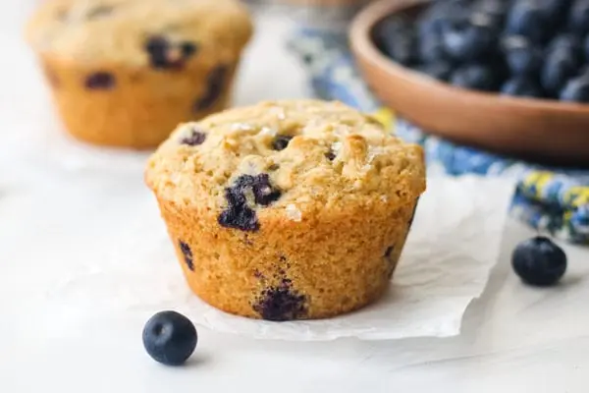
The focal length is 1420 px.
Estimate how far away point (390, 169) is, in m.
0.381
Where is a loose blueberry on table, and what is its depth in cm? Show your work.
Location: (170, 338)
Opposite edges: (151, 317), (187, 358)
Size in the image = sqrt((187 - 151)^2 + (358 - 317)^2) = 55 px
Real size: about 1.4 cm
Depth = focal length * real size / size in the image = 1420 * 1.4 / 55 = 36.1 cm
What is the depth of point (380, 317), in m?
0.381
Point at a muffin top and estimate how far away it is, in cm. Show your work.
Location: (287, 161)
Opposite edges: (149, 161), (422, 161)
Size in the image = 422 - 149 = 273 px
Real size: about 7.4 cm
Depth = focal length * real size / size in the image = 1420 * 7.4 / 273 = 38.5 cm
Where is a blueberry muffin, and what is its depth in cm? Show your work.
Location: (287, 206)
Opposite edges: (159, 202), (412, 210)
Size in the image = sqrt((412 - 159)^2 + (210 - 202)^2) = 253 px
Real size: about 6.8 cm
Depth = focal length * real size / size in the image = 1420 * 6.8 / 253 = 38.2 cm
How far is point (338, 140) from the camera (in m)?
0.389
